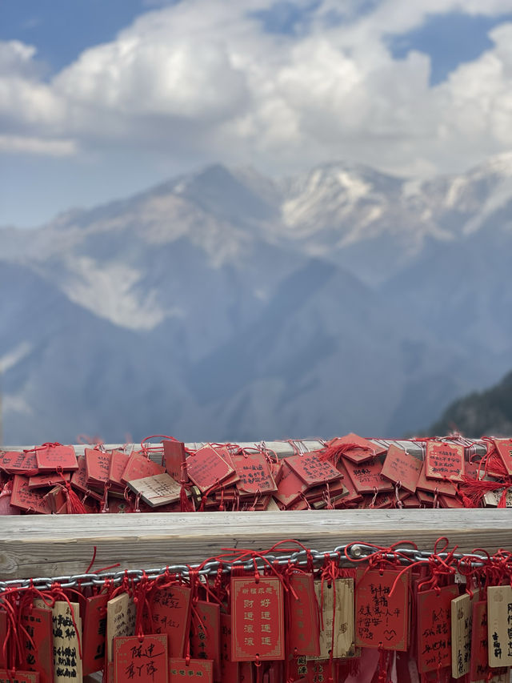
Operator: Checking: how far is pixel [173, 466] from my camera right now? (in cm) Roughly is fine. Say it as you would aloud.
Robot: one hundred twenty-eight centimetres
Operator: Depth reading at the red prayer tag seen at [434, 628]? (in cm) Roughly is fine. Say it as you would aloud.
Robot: one hundred four centimetres
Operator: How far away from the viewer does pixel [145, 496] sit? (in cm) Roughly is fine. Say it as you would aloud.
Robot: one hundred twenty-one centimetres
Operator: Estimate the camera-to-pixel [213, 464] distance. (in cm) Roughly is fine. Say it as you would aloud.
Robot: one hundred twenty-six centimetres
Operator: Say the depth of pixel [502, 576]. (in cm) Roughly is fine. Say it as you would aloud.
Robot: one hundred six centimetres
